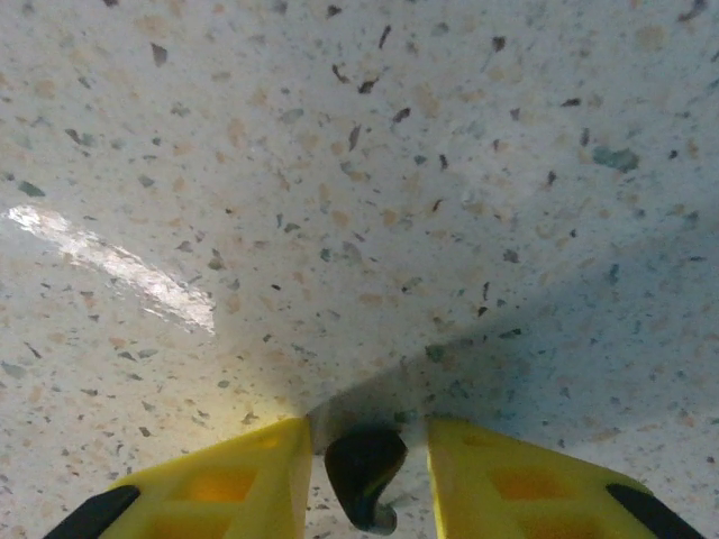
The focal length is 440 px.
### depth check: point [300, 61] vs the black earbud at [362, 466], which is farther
the black earbud at [362, 466]

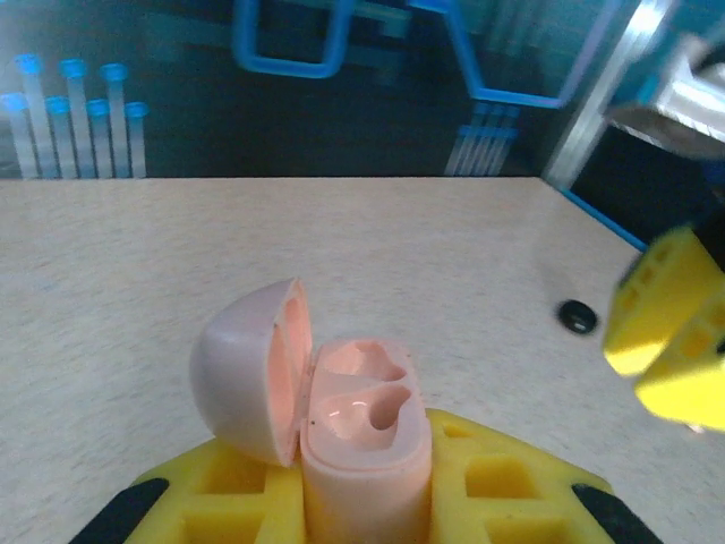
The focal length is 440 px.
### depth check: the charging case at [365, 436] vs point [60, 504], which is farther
point [60, 504]

